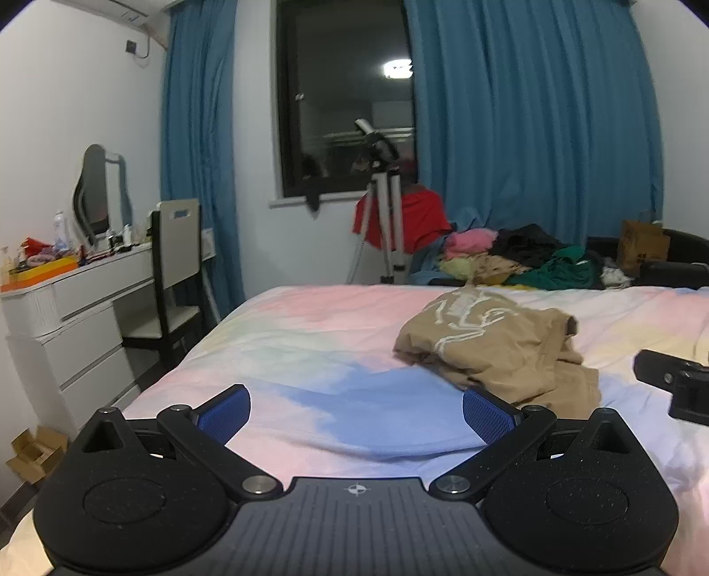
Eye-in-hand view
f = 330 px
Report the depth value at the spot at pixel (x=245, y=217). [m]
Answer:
1.83 m.
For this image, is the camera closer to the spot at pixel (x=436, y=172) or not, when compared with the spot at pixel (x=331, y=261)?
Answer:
Yes.
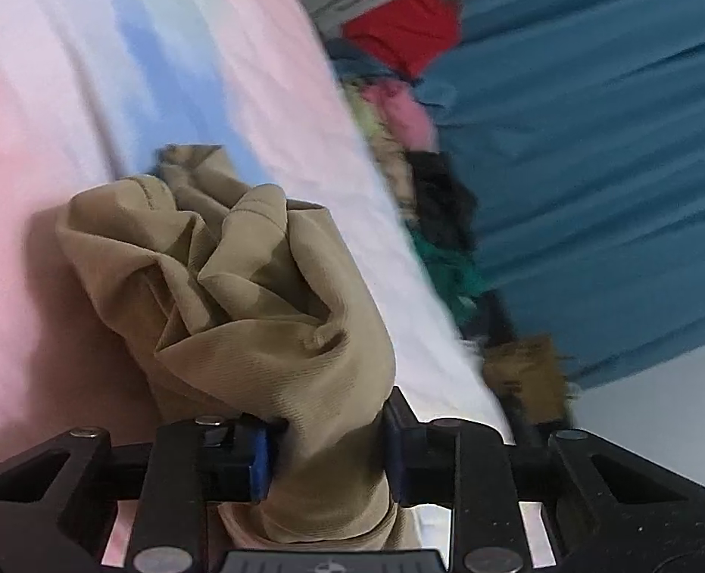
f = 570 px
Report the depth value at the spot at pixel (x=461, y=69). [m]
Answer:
1.58 m.
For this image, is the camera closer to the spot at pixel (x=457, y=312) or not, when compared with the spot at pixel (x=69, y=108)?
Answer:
No.
